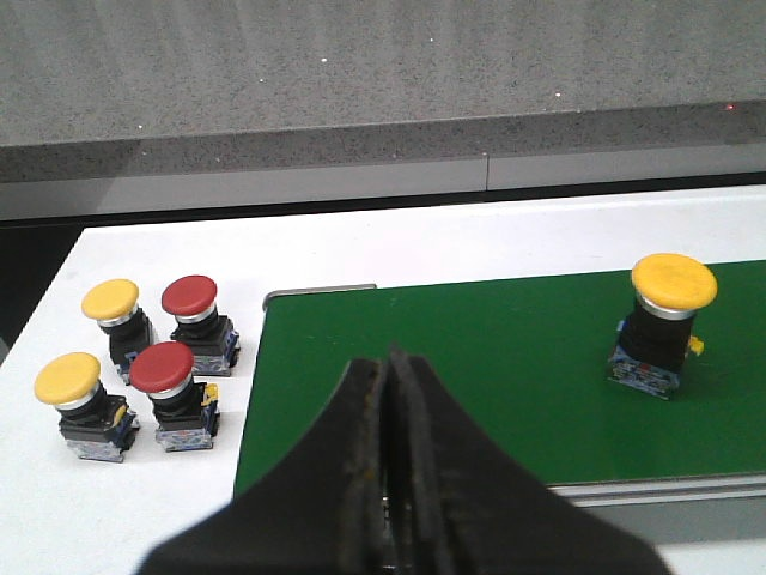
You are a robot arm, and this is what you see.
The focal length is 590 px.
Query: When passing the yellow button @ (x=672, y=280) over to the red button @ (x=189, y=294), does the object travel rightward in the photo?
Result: no
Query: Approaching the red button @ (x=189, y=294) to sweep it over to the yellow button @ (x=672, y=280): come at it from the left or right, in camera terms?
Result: left
